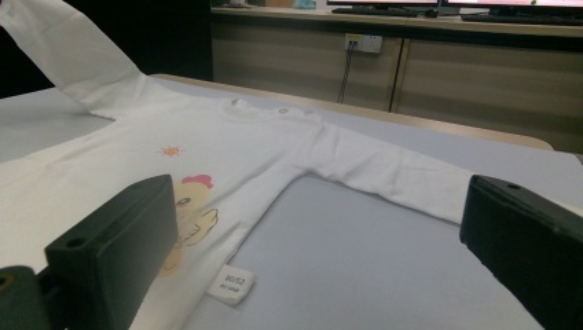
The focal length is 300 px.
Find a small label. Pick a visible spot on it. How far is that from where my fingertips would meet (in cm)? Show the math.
Where the fingertips would meet: at (314, 181), depth ≈ 11.2 cm
Small label: at (231, 285), depth ≈ 18.2 cm
Forward = object depth - fingertip depth = 18.2 - 11.2 = 7.0 cm
Right of the fingertips ≈ -4.5 cm
Down from the fingertips ≈ 6.7 cm
Straight-line distance = √(forward² + right² + down²) = √(7.0² + (-4.5)² + 6.7²) = 10.7 cm
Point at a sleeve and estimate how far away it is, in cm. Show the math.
Position in the image: (73, 52)
Edges: (48, 78), (95, 28)
Apparent size = √((95 - 48)² + (78 - 28)²) = 69 px
Actual size ≈ 9.0 cm
Distance from the camera = focal length · actual size / apparent size = 300 · 9.0 / 69 = 39.1 cm
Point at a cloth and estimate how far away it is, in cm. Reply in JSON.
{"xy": [234, 147], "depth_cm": 34.0}
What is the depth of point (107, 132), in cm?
36.1
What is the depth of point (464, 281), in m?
0.190
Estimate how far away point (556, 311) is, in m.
0.063
